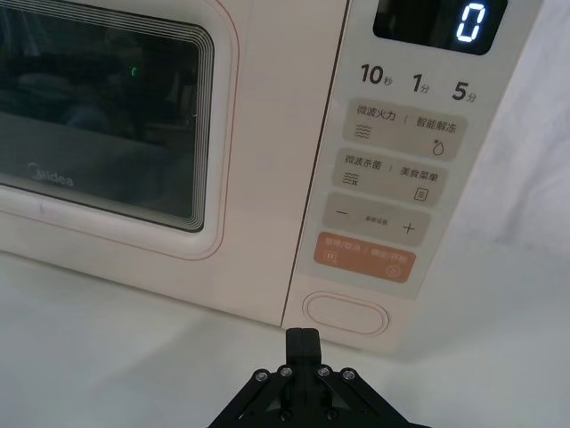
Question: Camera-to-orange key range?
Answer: 0.211 metres

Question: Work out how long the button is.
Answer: 0.056 metres

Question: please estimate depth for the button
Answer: 0.233 metres

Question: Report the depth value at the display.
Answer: 0.152 metres

